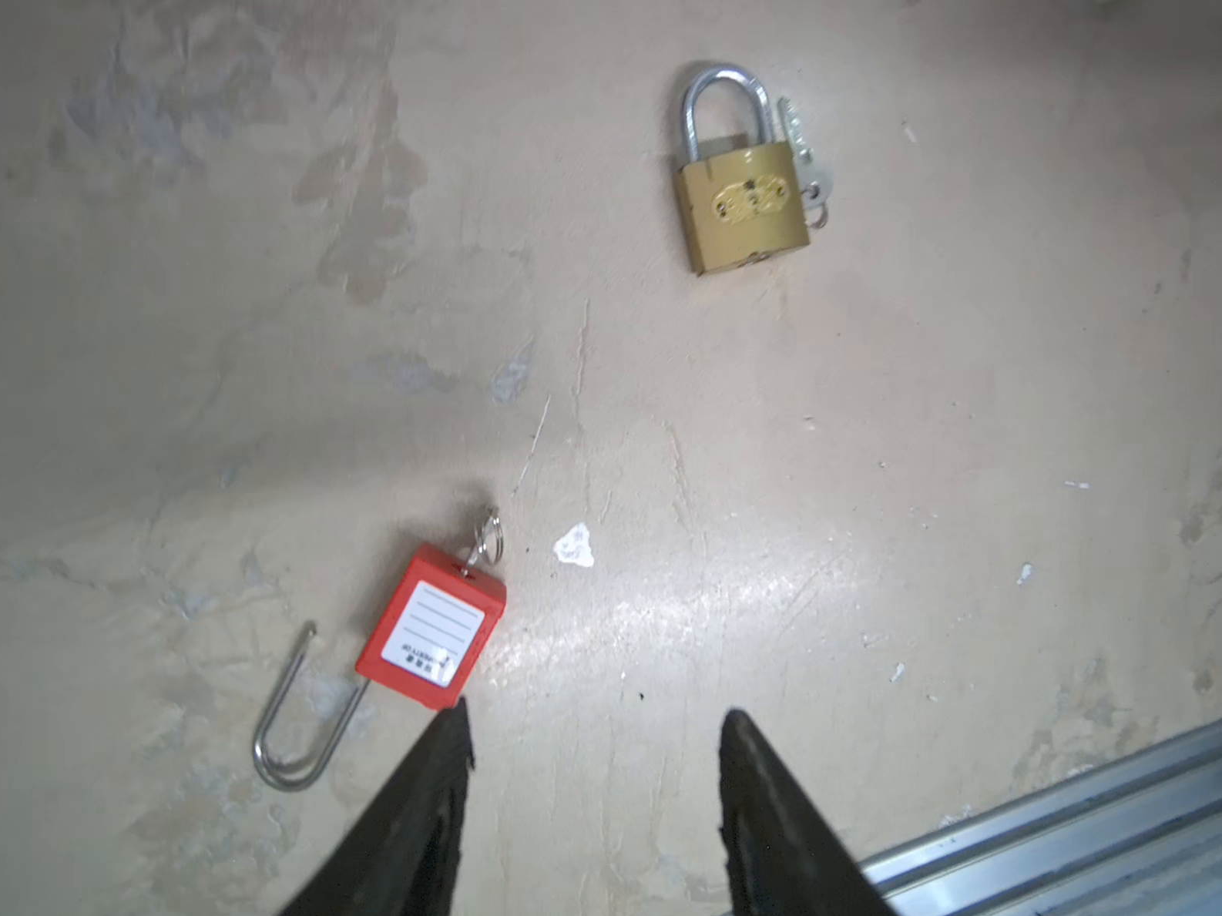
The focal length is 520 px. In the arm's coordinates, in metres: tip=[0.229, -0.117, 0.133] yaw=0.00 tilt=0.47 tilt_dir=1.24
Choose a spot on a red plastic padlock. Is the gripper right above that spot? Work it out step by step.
Red plastic padlock: at (480, 590)
Going straight down, the gripper lands at: (541, 571)
Gap right in the image ≈ -0.024 m
Gap up in the image ≈ -0.001 m
Image right, in the arm's axes = (cos(yaw), sin(yaw)) = (cos(0.00), sin(0.00)) = (1.000, 0.000)
Image up, in the arm's axes = (-sin(yaw), cos(yaw)) = (0.000, 1.000)
Move = gap right · image right + gap up · image up = -0.024 · (1.000, 0.000) + (-0.001) · (0.000, 1.000) = (-0.024, -0.001) m
Goal = tip + move = (0.229, -0.117) + (-0.024, -0.001) = (0.205, -0.118) m
Length of the move = √((-0.024)² + (-0.001)²) = 0.024 m
Lined up (within 0.02 m)? 0.024 ≥ 0.02, so no
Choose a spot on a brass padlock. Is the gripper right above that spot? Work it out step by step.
Brass padlock: at (744, 205)
Going straight down, the gripper lands at: (541, 571)
Gap right in the image ≈ 0.078 m
Gap up in the image ≈ 0.136 m
Image right, in the arm's axes = (cos(yaw), sin(yaw)) = (cos(0.00), sin(0.00)) = (1.000, 0.000)
Image up, in the arm's axes = (-sin(yaw), cos(yaw)) = (0.000, 1.000)
Move = gap right · image right + gap up · image up = 0.078 · (1.000, 0.000) + 0.136 · (0.000, 1.000) = (0.078, 0.136) m
Goal = tip + move = (0.229, -0.117) + (0.078, 0.136) = (0.307, 0.019) m
Length of the move = √(0.078² + 0.136²) = 0.157 m
Lined up (within 0.02 m)? 0.157 ≥ 0.02, so no
